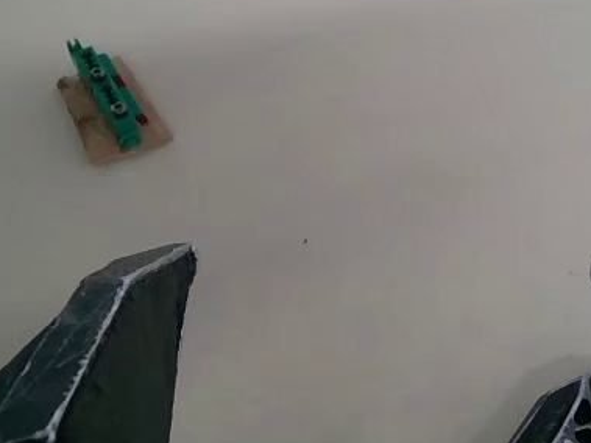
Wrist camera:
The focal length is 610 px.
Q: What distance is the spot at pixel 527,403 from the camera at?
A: 17.0 centimeters
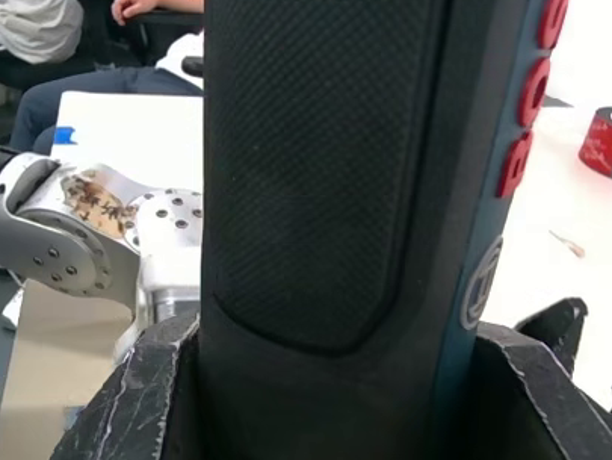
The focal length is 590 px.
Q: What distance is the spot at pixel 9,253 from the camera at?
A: 27.6 centimeters
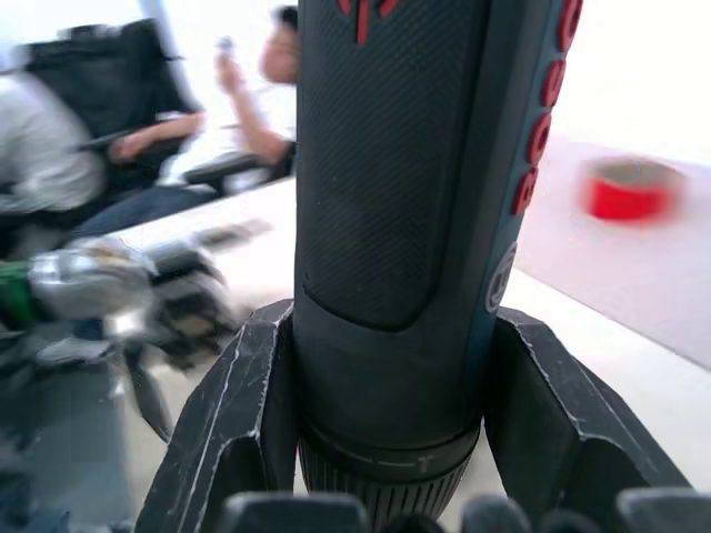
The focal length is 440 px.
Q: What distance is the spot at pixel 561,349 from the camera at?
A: 6.9 centimeters
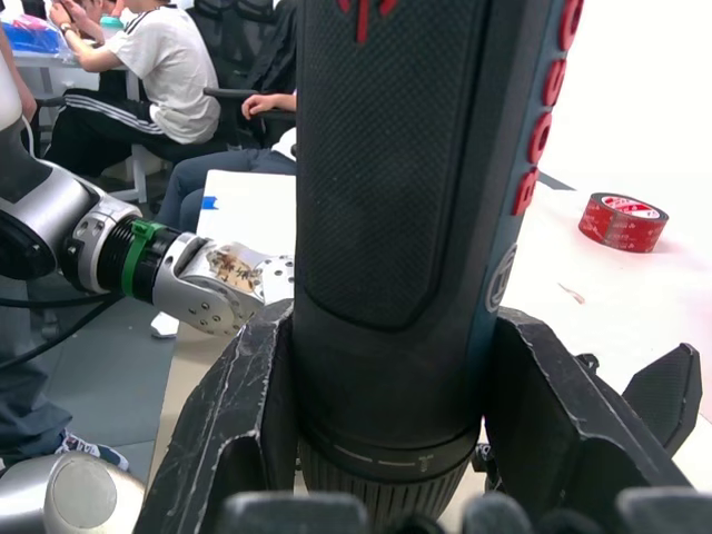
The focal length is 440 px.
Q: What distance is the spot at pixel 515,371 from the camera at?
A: 7.2 centimeters
